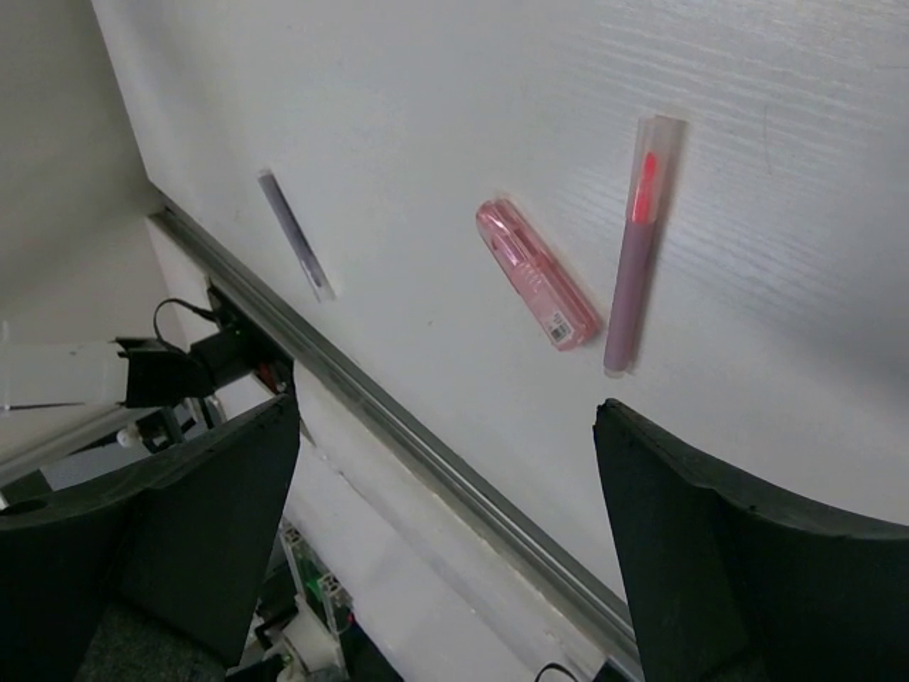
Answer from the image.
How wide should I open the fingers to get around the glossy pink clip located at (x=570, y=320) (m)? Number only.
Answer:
0.024
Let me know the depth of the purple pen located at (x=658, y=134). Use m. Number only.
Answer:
0.203
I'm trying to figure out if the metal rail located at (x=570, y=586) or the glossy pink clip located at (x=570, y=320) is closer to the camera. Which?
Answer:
glossy pink clip
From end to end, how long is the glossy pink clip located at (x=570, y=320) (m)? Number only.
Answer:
0.084
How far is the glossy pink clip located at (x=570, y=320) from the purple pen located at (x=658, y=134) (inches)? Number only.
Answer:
3.7
